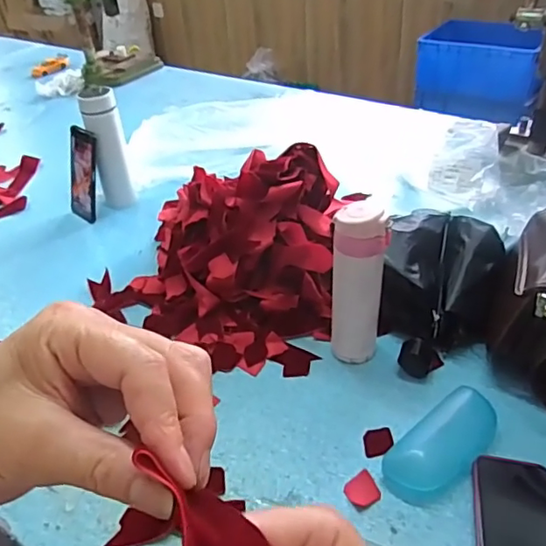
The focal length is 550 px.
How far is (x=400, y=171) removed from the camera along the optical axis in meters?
1.16

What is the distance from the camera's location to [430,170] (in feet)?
3.45

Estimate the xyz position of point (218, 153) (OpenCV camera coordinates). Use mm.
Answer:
(-122, -267, 1240)

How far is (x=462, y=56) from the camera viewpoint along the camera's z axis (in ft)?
8.45

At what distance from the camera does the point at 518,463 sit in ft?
1.91

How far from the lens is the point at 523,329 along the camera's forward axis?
639 mm

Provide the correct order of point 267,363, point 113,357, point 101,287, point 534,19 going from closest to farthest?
point 113,357 < point 267,363 < point 101,287 < point 534,19

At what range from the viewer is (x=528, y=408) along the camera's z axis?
66.2 centimetres

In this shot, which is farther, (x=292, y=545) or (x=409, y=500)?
(x=409, y=500)

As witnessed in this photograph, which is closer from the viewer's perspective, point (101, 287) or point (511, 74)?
point (101, 287)

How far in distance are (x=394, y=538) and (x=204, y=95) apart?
1.35m

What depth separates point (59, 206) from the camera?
1.12m

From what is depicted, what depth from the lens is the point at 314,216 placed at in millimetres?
802

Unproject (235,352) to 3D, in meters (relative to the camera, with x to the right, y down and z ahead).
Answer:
(-0.050, 0.107, 0.748)

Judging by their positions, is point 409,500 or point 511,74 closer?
point 409,500

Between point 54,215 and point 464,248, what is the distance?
781 millimetres

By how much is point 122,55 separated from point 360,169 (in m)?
1.01

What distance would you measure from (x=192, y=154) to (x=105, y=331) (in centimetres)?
106.9

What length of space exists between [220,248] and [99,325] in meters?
0.55

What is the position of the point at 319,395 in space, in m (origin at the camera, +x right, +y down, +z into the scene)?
(0.058, 0.152, 0.690)

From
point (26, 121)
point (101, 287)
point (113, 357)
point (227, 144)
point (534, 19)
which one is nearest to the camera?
point (113, 357)

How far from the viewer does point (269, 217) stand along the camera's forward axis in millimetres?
775

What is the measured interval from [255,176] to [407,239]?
0.721 feet
